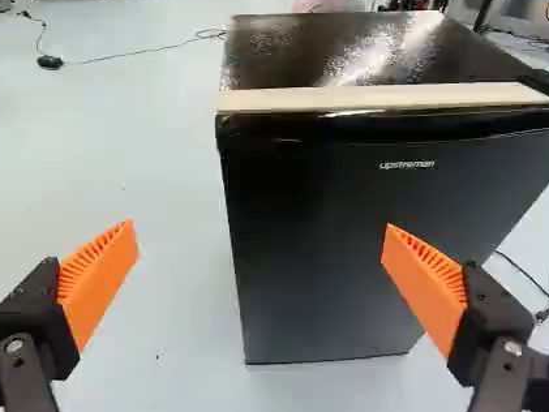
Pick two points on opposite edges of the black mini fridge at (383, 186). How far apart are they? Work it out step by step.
Physical span ≈ 45.4 cm
Endpoints: (224, 190), (548, 183)
Span in pixels = √((548 − 224)² + (190 − 183)²) = 324 px
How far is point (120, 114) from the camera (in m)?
1.811
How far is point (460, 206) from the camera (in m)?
0.455
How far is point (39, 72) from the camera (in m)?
2.241
